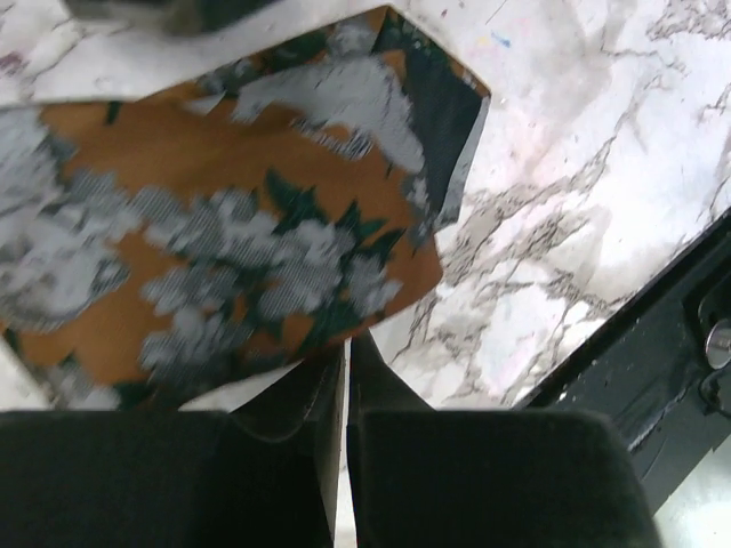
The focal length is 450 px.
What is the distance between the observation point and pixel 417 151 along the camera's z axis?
117 millimetres

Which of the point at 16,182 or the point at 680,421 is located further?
the point at 680,421

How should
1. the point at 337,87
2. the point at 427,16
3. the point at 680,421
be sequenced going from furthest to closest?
the point at 680,421 → the point at 427,16 → the point at 337,87

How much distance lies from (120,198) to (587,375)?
230mm

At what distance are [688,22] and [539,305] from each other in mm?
163

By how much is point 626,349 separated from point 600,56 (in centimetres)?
15.0

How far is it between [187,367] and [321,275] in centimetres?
3.3

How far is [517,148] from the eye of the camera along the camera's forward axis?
0.628 feet

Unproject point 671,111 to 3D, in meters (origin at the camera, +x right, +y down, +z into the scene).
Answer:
(0.155, -0.087, 0.228)

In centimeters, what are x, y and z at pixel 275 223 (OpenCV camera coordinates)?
(-1.9, -1.2, 9.3)

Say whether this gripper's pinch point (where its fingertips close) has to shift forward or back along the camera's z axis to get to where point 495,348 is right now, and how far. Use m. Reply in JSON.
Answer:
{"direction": "forward", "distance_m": 0.055}

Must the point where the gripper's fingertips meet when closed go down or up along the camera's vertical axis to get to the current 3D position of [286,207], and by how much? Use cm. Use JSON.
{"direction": "up", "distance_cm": 3.4}

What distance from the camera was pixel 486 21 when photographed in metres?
0.176

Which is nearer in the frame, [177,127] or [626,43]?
[177,127]

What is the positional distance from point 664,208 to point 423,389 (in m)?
0.166

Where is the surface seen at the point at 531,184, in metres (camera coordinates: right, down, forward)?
(0.072, -0.042, 0.198)

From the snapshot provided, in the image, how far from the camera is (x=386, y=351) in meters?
0.180

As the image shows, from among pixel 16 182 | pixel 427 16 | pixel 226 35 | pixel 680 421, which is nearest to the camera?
pixel 16 182

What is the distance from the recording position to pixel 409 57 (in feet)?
0.516

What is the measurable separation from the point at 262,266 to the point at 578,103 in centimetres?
17.8

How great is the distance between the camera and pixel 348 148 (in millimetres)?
101

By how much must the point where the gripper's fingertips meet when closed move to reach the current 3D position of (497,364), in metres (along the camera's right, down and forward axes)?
(0.066, 0.020, 0.057)

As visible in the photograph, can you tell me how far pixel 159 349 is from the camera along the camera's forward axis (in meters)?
0.087

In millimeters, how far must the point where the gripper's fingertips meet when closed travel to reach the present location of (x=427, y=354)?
52

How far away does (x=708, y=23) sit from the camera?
0.229 m

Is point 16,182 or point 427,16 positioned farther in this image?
point 427,16

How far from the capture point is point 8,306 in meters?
0.083
